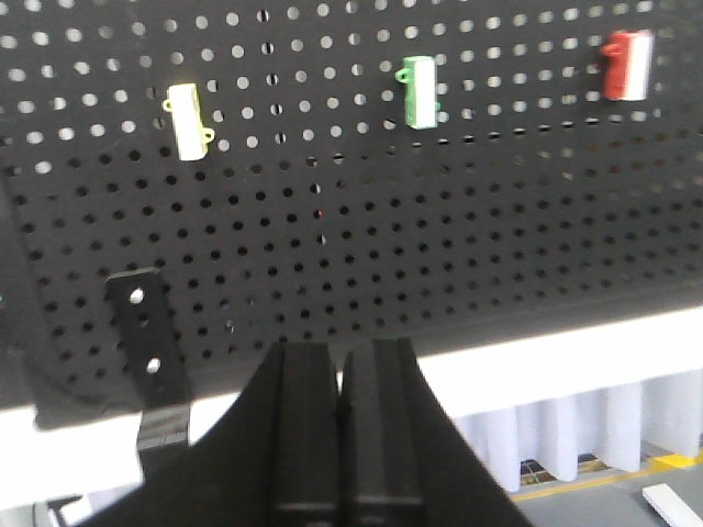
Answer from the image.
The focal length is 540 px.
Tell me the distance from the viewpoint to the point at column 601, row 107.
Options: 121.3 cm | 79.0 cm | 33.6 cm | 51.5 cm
33.6 cm
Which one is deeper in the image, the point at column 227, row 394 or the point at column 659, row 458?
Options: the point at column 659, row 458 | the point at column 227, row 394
the point at column 659, row 458
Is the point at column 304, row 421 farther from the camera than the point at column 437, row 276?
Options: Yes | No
No
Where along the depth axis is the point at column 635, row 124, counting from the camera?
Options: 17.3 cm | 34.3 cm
34.3 cm
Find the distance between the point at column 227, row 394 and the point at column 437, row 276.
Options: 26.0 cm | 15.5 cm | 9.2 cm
15.5 cm
